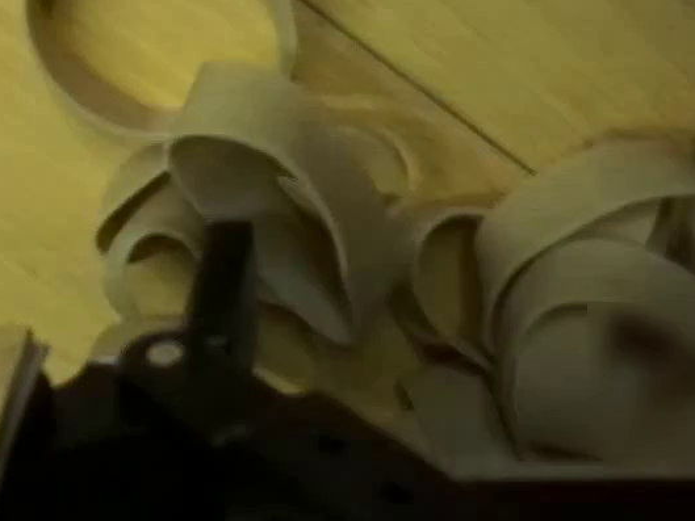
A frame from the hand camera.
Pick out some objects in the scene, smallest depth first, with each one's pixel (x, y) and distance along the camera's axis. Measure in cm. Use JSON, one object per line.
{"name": "beige rubber band", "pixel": [247, 143], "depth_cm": 14.2}
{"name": "beige rubber band", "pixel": [141, 214], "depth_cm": 15.4}

